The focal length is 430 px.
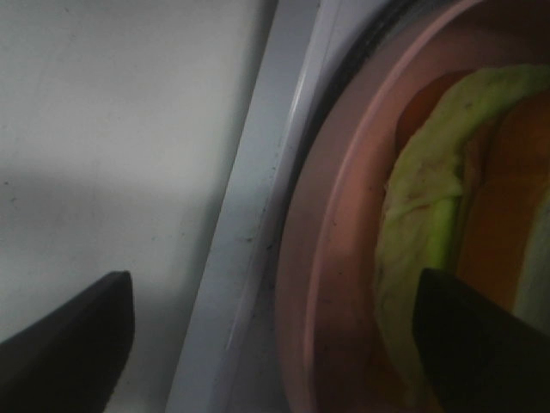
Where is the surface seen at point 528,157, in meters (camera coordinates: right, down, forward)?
(0.084, -0.011, 0.145)

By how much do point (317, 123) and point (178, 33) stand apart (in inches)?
2.62

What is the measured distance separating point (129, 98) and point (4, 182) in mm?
52

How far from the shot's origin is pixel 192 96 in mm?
179

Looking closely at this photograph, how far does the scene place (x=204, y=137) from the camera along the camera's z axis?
0.19 meters

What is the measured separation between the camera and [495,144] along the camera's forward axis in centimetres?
15.5

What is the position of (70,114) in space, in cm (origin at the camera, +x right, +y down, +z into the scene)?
(-7.3, -2.7, 15.5)

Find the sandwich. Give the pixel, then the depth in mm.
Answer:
[447, 241], 162 mm

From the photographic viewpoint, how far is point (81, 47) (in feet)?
0.50

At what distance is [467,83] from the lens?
0.545ft

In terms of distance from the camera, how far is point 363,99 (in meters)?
0.12

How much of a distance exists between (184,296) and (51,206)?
0.07 m

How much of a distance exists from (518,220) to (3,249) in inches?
6.88

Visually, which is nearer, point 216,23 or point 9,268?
point 9,268

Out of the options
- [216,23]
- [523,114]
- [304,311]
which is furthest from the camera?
[216,23]

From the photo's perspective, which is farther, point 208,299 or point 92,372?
point 208,299

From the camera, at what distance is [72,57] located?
0.497 feet

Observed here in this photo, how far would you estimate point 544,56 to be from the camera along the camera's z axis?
179mm
